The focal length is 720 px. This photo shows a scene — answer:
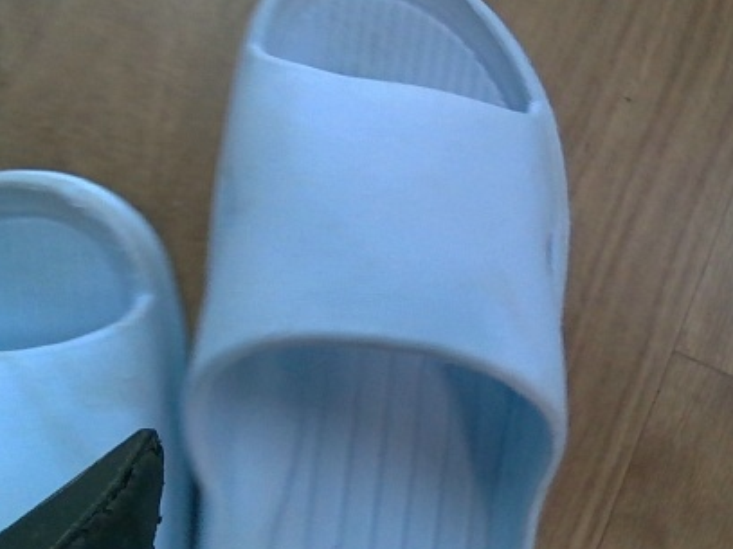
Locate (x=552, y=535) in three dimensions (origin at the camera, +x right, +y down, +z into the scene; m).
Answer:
(0.053, 0.074, 0.199)

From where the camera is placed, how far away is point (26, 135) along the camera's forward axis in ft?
0.696

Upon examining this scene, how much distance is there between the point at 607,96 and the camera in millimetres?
227

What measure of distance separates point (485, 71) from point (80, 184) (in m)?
0.117

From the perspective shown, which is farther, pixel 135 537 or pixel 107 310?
pixel 107 310

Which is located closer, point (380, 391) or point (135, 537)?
point (135, 537)

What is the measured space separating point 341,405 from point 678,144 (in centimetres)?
13.6

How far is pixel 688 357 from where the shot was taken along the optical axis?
0.213 metres

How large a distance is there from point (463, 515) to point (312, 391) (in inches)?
2.04

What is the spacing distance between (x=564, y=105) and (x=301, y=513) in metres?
0.146

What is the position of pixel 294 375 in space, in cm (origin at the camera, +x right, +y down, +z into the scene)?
(-1.9, 2.6, 18.8)

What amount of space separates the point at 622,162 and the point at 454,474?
0.111 m

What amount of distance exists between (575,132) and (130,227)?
135mm

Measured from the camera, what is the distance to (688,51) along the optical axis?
233 millimetres

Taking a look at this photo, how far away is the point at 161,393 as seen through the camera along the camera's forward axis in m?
0.182

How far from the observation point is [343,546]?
18.2cm

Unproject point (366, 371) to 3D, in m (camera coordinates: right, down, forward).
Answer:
(0.000, 0.026, 0.193)

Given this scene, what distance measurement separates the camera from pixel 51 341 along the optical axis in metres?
0.188

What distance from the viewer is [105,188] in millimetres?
211

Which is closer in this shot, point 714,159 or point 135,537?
point 135,537

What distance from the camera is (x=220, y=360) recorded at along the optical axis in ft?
0.534
